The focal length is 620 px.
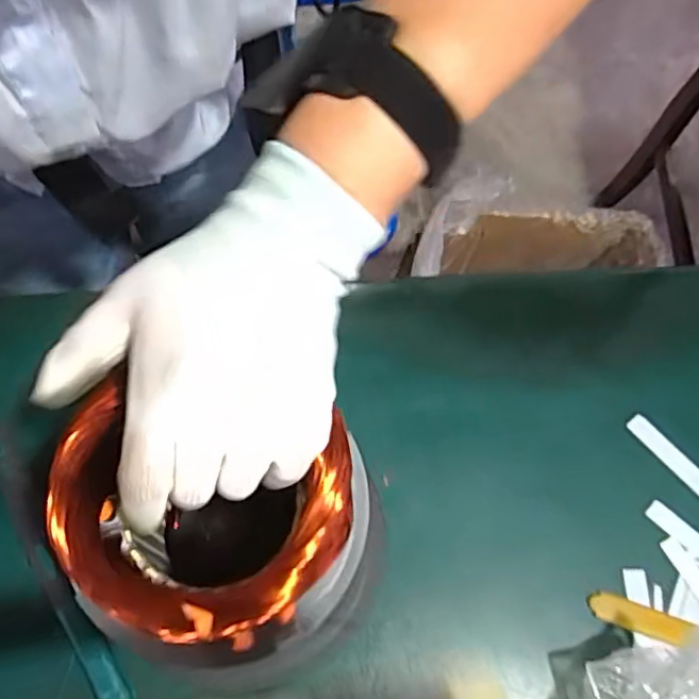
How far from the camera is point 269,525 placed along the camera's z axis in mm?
392

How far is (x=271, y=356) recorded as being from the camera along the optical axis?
260mm

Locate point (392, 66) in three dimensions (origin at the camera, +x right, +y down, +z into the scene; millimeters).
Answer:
(15, -111, 262)

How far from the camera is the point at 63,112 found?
0.289 meters

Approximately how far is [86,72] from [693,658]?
0.457 m

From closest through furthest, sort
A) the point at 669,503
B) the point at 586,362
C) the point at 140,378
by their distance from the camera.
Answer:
the point at 140,378
the point at 669,503
the point at 586,362

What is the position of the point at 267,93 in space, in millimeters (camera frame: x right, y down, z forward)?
(-40, -118, 301)

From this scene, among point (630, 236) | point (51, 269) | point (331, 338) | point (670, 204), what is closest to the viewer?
point (331, 338)

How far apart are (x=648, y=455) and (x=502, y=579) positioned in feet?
0.497

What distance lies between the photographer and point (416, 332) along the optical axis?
51.1 centimetres

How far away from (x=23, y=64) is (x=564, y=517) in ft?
1.431

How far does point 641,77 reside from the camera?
1.747 metres

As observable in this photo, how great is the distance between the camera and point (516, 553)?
0.445 metres

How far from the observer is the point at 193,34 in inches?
12.05

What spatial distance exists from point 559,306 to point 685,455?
150 millimetres

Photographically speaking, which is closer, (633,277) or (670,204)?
(633,277)

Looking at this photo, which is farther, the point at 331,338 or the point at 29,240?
the point at 29,240

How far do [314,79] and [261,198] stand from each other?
5.8 centimetres

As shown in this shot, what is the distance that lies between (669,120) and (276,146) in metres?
1.260

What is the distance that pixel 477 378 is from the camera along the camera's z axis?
0.508 m

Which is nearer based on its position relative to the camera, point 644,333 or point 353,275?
point 353,275

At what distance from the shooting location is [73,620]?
0.366m

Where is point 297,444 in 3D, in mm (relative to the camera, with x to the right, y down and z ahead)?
(-23, 42, 262)
